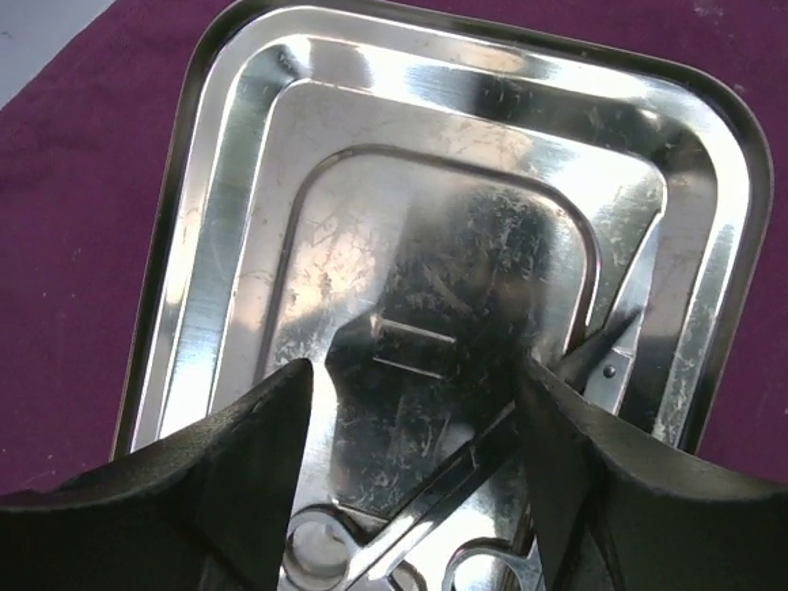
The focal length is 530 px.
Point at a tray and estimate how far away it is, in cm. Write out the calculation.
Position in the image: (412, 196)
Edges: (157, 221), (732, 335)
Size in the image = sqrt((732 - 157)^2 + (335 - 221)^2) = 586 px
True size ≈ 17.2 cm
Depth = focal length * true size / size in the image = 530 * 17.2 / 586 = 15.6 cm
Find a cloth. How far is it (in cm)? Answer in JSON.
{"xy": [768, 18], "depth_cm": 13.9}
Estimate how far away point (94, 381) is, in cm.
17.5
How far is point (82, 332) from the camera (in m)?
0.17
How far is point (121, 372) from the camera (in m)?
0.17
